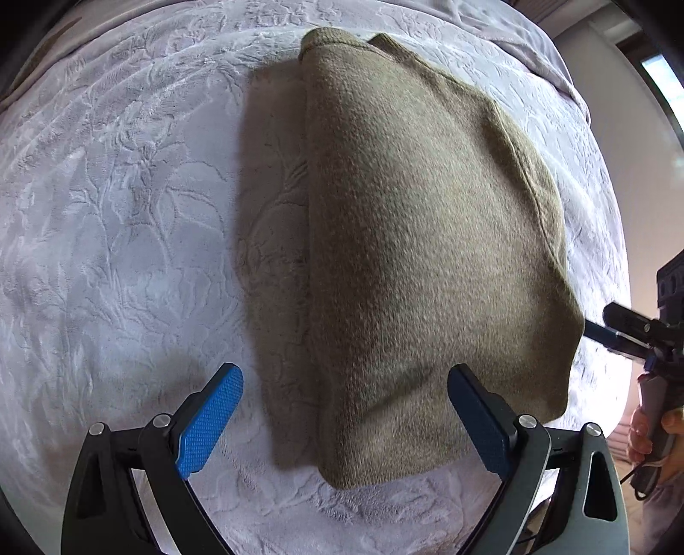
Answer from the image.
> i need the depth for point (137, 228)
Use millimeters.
117 millimetres.
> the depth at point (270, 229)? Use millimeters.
136 millimetres.
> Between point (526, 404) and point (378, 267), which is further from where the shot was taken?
Point (526, 404).
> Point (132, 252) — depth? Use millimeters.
115 millimetres.
